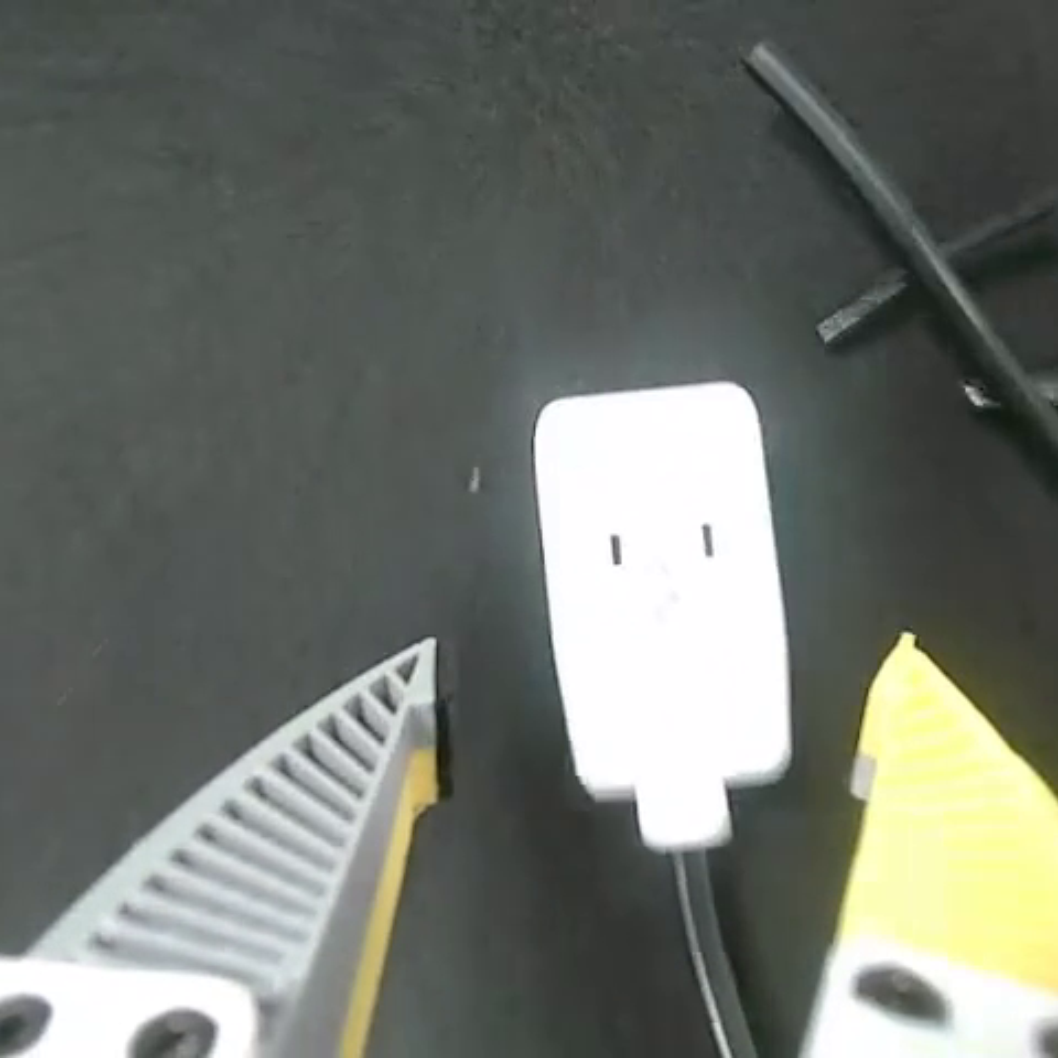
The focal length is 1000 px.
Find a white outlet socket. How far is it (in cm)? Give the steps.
Position in the image: (662, 583)
Opposite edges: (644, 391), (689, 848)
Size in pixels = √((689 - 644)² + (848 - 391)²) = 459 px
True size ≈ 5.6 cm
Distance = focal length × true size / size in pixels = 1000 × 5.6 / 459 = 12.2 cm
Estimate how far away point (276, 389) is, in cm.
14.5
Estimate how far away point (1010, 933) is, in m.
0.078
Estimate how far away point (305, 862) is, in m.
0.090
